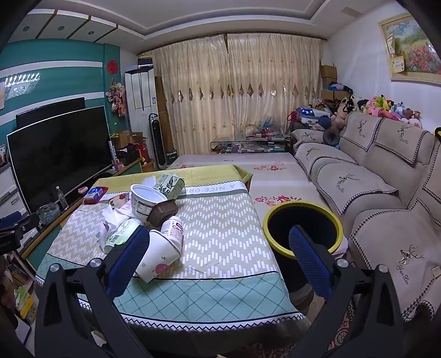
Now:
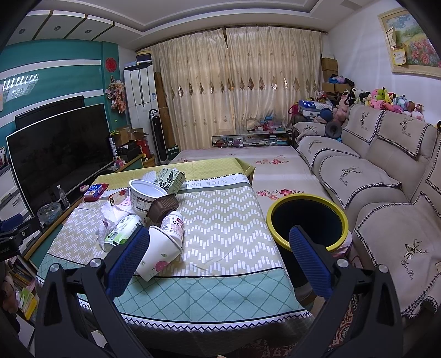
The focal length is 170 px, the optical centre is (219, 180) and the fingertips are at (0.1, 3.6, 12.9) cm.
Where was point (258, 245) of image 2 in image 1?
[254, 250]
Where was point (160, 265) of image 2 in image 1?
[159, 267]
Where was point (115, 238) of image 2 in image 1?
[116, 241]
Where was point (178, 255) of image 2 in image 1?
[177, 258]
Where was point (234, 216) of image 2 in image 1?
[232, 222]
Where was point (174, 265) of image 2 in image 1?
[174, 267]
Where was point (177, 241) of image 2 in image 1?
[176, 245]
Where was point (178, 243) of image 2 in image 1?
[177, 246]
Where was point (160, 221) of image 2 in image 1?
[160, 225]
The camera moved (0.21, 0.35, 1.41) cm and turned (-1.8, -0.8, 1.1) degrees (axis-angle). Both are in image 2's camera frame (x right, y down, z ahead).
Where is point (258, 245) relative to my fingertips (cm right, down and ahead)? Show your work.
Same point in image 1: (254, 250)
Lens distortion: small
Without the rotation = (254, 250) rotated by (1.8, 0.8, -1.1) degrees = (257, 243)
Parallax in y = 243 − 245 = -2 px, too small to triangulate
Depth ≈ 29.3 cm
Right of the camera ≈ 7.4 cm
Down from the camera ≈ 11.9 cm
From the fingertips = (right, down, depth) − fingertips = (7.4, 11.9, 29.3) − (0.1, 3.6, 12.9) = (7.3, 8.3, 16.4) cm
If I closed now, would that point be between the fingertips? no
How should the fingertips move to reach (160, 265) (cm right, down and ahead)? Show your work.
Same point in image 1: (159, 267)
Lens distortion: too large to triangulate
Depth ≈ 23.4 cm
Right of the camera ≈ -9.4 cm
Down from the camera ≈ 13.4 cm
From the fingertips = (right, down, depth) − fingertips = (-9.4, 13.4, 23.4) − (0.1, 3.6, 12.9) = (-9.5, 9.8, 10.5) cm
If I closed now, would that point be between the fingertips? no
